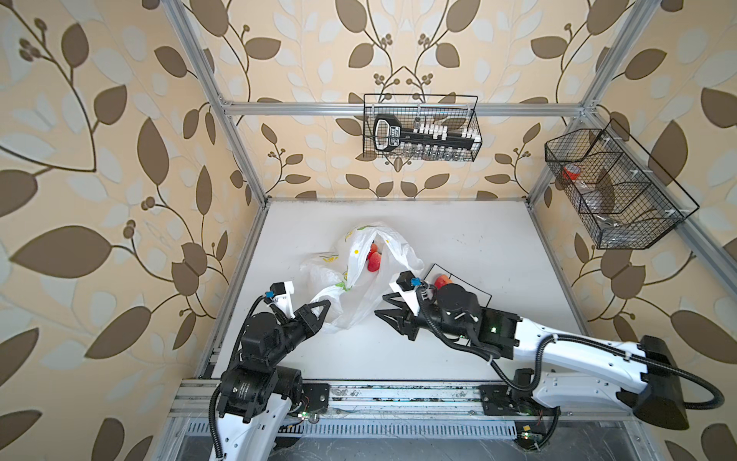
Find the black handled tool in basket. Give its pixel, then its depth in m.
(389, 134), 0.860 m
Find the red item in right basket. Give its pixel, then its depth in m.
(569, 175), 0.902 m
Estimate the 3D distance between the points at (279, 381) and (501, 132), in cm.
103.2
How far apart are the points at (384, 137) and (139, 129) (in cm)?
61.1
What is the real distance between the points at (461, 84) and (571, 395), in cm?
85.4
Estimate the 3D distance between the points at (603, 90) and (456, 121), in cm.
44.3
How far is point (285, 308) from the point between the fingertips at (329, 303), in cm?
11.3
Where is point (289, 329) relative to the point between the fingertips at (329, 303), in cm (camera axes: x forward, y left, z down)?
-10.8, 6.6, 2.8
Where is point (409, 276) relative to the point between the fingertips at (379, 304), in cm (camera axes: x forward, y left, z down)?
-9.6, -6.1, -8.3
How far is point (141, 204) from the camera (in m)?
0.65
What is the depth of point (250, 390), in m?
0.50
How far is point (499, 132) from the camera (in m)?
1.01
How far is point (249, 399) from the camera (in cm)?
49.2
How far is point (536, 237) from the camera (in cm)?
111.2
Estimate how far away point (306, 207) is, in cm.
122.6
